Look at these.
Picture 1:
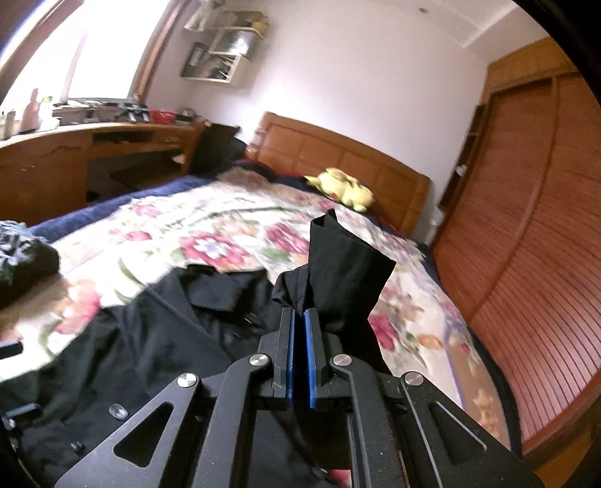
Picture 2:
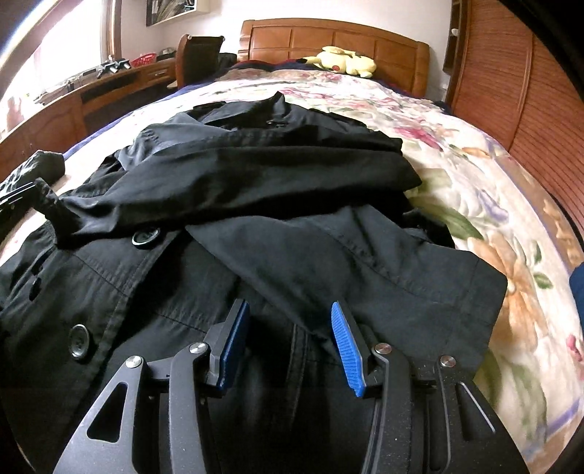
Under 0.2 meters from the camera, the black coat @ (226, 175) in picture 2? Yes
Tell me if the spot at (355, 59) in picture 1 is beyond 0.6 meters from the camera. Yes
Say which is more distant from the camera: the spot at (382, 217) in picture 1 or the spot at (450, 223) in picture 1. The spot at (382, 217) in picture 1
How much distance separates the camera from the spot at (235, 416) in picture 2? 0.08 meters
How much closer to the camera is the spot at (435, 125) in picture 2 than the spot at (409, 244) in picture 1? 0.88 meters
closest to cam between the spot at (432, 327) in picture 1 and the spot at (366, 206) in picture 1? The spot at (432, 327) in picture 1
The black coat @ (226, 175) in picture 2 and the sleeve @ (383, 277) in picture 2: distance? 0.13 meters
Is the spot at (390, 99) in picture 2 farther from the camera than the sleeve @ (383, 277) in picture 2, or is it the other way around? The spot at (390, 99) in picture 2
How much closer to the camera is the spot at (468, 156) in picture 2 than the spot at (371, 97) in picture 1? 1.04 meters
